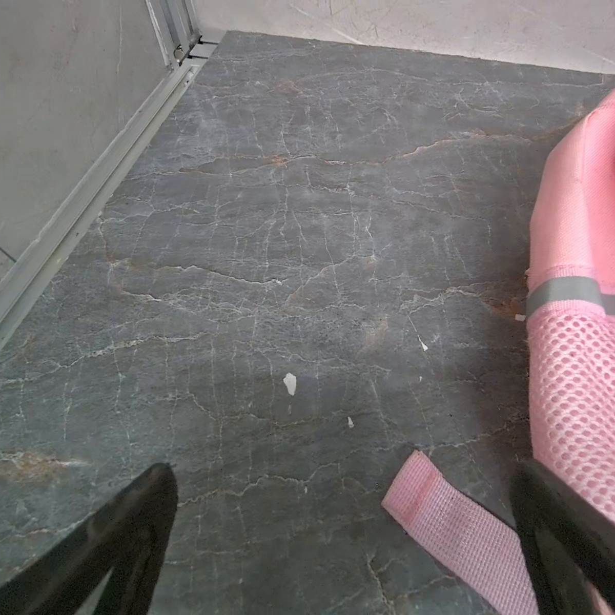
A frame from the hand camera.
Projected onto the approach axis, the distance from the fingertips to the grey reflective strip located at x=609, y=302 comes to 5 centimetres.
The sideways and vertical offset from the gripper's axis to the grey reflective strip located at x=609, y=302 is 10 centimetres right and 3 centimetres up.
